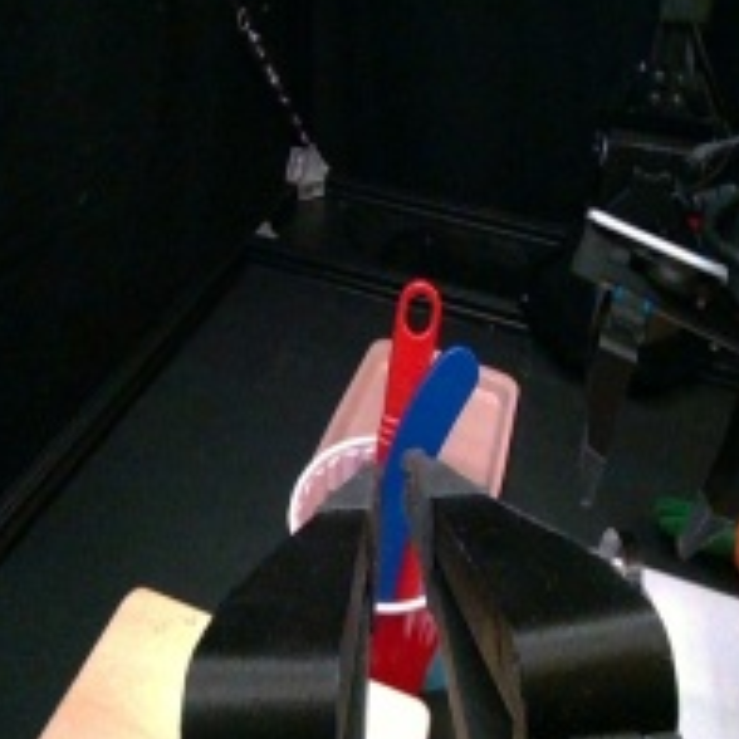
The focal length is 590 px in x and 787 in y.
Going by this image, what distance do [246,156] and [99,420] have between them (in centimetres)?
31.5

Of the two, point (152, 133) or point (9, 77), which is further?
point (152, 133)

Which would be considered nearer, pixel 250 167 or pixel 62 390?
pixel 62 390

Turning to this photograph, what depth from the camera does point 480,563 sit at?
0.089m

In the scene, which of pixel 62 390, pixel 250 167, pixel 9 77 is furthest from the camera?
pixel 250 167

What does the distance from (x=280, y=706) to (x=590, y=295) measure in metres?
0.587

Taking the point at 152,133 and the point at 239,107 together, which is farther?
the point at 239,107

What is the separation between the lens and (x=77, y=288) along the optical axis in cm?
49.0

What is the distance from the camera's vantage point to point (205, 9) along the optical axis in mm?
601

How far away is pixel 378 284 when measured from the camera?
0.678 m

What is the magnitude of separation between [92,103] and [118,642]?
0.354 m

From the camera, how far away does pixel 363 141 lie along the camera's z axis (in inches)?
32.85

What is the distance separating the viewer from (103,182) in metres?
0.502

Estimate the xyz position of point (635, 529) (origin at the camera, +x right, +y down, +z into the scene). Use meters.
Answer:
(0.209, 0.095, 0.454)

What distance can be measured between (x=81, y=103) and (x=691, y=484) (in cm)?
55.0

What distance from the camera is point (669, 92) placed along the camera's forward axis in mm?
566

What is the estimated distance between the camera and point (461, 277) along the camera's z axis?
70.5 cm

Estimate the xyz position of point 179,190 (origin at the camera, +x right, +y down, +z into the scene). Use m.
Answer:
(-0.191, -0.135, 0.599)

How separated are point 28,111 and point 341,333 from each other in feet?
1.021

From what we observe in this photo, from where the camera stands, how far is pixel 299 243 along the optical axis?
0.747 metres

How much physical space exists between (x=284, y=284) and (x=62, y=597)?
358 millimetres

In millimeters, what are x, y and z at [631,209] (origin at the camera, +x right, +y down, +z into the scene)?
(257, -118, 572)

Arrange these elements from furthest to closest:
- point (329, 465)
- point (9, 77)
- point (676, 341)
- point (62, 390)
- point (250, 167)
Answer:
1. point (250, 167)
2. point (676, 341)
3. point (62, 390)
4. point (9, 77)
5. point (329, 465)
